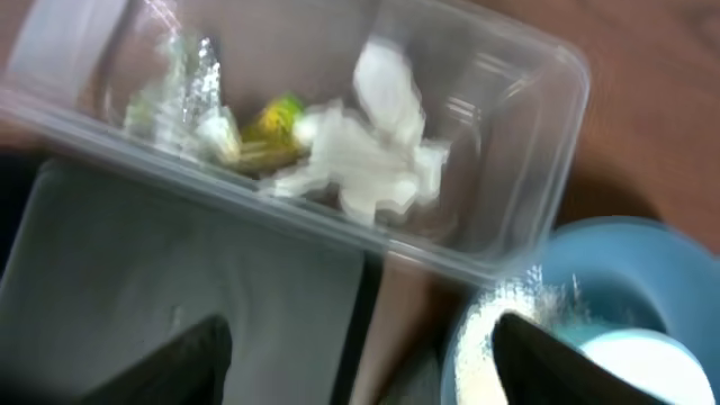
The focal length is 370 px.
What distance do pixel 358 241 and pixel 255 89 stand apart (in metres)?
0.14

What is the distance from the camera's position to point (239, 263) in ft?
0.90

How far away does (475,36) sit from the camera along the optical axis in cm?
29.6

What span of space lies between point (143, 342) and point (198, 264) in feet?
0.22

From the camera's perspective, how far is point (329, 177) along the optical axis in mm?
269

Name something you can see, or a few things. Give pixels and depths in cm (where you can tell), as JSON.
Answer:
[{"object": "yellow wrapper", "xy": [276, 118], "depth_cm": 27.4}, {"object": "black tray", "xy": [169, 280], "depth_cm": 27.0}, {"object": "tissue", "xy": [371, 158], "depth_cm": 28.1}, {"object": "clear tub", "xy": [540, 101]}]

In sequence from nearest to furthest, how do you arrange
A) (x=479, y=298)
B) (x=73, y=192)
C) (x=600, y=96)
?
(x=479, y=298) < (x=73, y=192) < (x=600, y=96)

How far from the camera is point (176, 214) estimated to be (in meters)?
0.27

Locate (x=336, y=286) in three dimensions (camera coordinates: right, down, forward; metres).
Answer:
(-0.020, 0.062, 0.275)

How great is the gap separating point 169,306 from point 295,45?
22.1 cm

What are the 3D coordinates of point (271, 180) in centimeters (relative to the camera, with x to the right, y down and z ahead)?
(-6.7, -1.7, 27.0)

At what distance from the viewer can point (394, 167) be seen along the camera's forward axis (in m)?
0.28

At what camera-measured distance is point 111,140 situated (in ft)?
0.90

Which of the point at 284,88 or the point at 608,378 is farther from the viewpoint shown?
the point at 284,88

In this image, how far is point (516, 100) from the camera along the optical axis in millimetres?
294

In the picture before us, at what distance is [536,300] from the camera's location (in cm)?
25.6

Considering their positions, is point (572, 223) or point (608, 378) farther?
point (572, 223)

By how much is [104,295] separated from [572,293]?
13.42 inches
